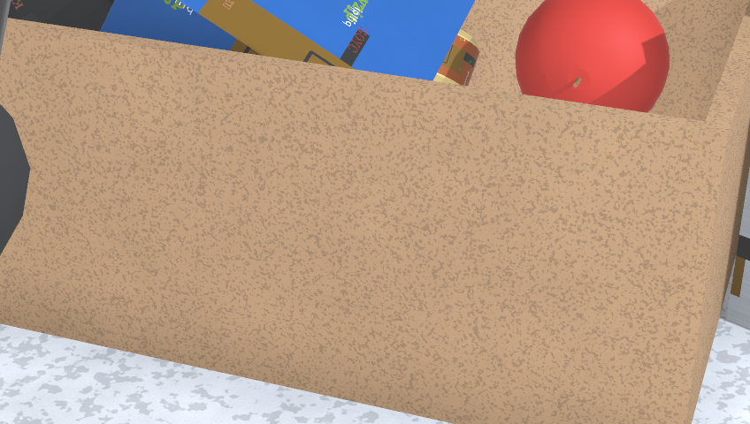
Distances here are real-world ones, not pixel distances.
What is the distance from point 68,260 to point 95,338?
0.151ft

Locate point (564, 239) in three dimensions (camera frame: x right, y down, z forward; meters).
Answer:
(0.082, 0.012, 0.616)

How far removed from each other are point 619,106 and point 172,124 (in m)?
0.244

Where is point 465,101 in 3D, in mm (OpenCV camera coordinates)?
(39, -47, 603)

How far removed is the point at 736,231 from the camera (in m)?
0.787

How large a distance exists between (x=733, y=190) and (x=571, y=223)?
0.385 feet

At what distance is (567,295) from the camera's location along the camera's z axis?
0.628 metres

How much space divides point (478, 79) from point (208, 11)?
299 millimetres

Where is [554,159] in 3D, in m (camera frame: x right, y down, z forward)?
(0.076, -0.022, 0.601)

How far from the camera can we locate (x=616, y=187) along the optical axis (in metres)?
0.597

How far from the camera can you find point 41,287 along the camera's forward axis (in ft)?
2.400

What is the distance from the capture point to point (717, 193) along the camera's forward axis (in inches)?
22.95

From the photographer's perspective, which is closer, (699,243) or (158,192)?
(699,243)

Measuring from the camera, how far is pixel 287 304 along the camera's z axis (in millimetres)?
682

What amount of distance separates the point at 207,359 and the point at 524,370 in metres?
0.165

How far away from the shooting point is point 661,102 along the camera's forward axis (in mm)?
882

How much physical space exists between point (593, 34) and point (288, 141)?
0.195 meters

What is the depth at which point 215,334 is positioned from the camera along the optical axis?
2.316ft

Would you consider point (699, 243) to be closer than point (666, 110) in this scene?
Yes

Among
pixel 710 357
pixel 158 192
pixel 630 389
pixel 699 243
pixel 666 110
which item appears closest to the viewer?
pixel 699 243

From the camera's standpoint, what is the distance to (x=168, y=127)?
2.169ft

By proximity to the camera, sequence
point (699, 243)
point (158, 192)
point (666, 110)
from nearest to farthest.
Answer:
1. point (699, 243)
2. point (158, 192)
3. point (666, 110)

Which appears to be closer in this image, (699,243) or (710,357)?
(699,243)
